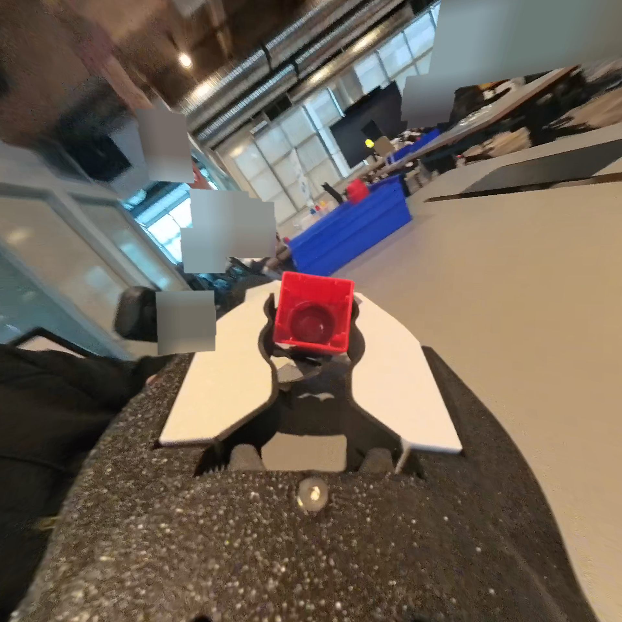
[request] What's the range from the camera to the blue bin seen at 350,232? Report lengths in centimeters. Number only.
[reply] 57.7
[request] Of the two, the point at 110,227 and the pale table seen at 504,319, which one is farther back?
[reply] point at 110,227
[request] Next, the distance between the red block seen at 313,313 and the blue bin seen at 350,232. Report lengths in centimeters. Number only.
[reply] 49.9
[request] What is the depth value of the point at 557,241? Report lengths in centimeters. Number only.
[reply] 26.1
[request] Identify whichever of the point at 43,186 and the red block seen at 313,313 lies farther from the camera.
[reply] point at 43,186
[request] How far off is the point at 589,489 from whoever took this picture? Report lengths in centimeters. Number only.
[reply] 11.7
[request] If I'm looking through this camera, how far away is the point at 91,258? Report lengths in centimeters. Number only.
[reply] 271.5
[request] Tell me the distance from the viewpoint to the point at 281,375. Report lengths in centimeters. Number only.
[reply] 18.9
